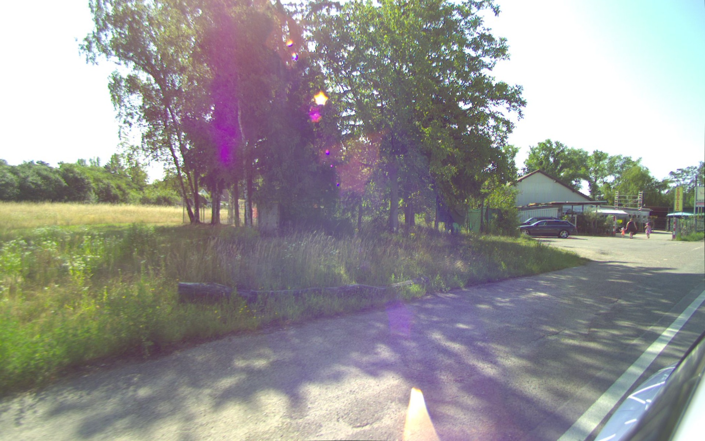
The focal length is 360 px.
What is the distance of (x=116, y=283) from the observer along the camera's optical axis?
6.15m

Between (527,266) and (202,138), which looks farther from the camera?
(202,138)

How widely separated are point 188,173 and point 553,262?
21753 millimetres

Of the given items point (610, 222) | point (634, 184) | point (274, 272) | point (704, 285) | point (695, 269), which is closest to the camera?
point (274, 272)

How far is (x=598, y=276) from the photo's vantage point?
9777 mm

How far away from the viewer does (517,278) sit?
928 centimetres

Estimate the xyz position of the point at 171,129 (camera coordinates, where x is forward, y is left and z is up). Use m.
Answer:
(12.77, 6.19, 2.94)

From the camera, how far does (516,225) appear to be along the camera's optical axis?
1057 inches

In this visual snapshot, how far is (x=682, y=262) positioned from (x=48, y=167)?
3188 inches

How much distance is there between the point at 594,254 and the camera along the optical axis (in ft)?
52.6

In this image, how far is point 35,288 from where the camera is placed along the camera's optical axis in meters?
5.53

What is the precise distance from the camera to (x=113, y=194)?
64.4m

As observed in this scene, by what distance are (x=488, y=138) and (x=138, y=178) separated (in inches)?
915

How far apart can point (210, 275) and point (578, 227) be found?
39.2m

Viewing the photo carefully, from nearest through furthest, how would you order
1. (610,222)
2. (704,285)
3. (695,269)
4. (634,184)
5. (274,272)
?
1. (274,272)
2. (704,285)
3. (695,269)
4. (610,222)
5. (634,184)

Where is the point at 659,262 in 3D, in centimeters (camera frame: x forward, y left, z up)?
(1342, -1147, -162)

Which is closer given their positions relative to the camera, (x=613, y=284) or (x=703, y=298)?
(x=703, y=298)

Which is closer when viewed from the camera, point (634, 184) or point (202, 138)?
point (202, 138)

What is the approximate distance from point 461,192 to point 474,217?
6.30 meters

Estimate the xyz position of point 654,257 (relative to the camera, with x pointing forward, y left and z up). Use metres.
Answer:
(15.30, -12.86, -1.65)

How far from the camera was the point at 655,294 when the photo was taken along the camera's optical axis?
734cm

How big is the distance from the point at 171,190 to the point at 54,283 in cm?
2051

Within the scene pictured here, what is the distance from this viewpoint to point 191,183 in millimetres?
26934
